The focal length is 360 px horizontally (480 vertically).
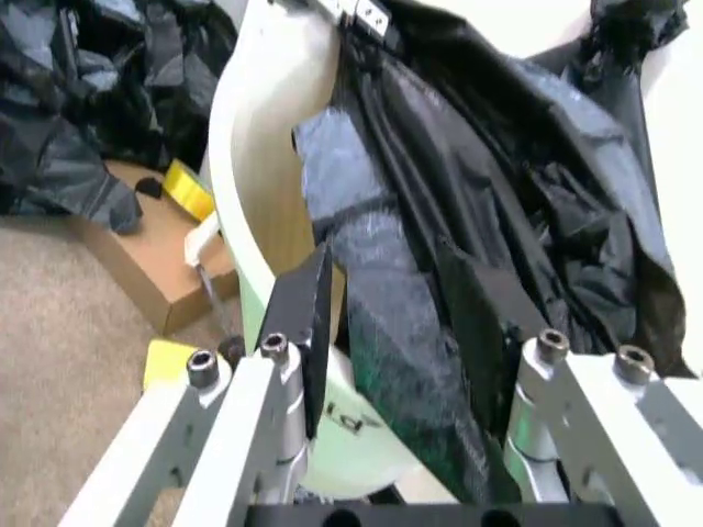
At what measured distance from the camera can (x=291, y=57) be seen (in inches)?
9.91

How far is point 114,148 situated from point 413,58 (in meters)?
0.629

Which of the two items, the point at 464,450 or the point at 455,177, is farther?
the point at 455,177

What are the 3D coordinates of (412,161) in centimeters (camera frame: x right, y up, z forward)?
(3.6, 4.3, 19.8)

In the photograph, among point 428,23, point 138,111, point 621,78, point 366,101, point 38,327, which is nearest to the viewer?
point 366,101

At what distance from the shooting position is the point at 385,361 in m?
0.154

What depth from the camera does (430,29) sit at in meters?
0.278

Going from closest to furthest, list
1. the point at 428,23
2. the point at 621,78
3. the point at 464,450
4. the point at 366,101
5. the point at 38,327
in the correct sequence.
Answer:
the point at 464,450 → the point at 366,101 → the point at 428,23 → the point at 621,78 → the point at 38,327

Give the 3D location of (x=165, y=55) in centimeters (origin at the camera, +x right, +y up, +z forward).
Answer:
(-35.3, 30.5, 69.1)

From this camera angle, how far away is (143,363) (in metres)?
0.544

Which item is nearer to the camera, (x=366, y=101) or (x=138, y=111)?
(x=366, y=101)

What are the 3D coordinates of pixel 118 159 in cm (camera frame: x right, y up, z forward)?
(-44.8, 15.4, 69.5)

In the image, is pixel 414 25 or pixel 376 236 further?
pixel 414 25

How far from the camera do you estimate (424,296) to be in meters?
0.166

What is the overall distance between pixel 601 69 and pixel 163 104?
71.6 cm

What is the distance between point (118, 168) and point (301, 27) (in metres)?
0.597

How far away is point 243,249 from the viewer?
6.71 inches

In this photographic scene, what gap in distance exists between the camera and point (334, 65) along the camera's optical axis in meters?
0.270

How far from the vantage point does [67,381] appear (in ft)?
1.546

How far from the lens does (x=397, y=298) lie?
0.539 ft

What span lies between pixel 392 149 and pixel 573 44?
32.5 centimetres

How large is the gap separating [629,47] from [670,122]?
7.1cm

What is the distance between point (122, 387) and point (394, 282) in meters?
0.498
